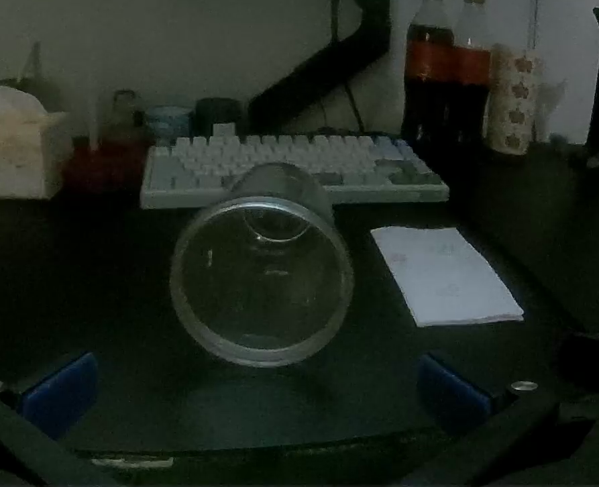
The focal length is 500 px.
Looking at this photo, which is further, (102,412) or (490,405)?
(102,412)

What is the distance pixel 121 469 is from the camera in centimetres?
20.5

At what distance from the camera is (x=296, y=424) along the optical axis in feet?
0.79

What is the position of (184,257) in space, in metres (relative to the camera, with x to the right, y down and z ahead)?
(-0.059, 0.007, 0.252)

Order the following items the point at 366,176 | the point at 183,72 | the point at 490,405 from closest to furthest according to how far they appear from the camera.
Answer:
the point at 490,405, the point at 366,176, the point at 183,72

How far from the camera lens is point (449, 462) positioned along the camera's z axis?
0.07m

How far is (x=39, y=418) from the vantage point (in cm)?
10.0

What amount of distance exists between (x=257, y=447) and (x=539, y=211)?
43.3 cm

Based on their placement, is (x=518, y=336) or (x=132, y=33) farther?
(x=132, y=33)

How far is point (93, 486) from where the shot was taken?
60mm

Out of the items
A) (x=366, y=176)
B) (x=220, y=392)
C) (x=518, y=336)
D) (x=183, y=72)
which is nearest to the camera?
(x=220, y=392)

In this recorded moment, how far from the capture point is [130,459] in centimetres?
21.1

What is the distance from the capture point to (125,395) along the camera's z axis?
247mm

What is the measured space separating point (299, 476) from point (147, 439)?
0.08 m

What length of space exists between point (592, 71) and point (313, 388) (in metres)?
0.91

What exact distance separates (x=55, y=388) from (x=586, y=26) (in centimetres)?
101.9

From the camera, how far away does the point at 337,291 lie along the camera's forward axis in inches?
10.55

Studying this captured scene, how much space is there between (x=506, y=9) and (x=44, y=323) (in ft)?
2.73

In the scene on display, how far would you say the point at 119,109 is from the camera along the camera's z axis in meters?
0.69

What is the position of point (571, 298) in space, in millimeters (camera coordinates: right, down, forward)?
(221, 45, 361)

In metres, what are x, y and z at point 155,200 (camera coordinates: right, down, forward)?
(-0.135, -0.040, 0.458)

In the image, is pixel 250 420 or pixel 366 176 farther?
pixel 366 176

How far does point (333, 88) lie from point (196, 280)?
0.53 metres
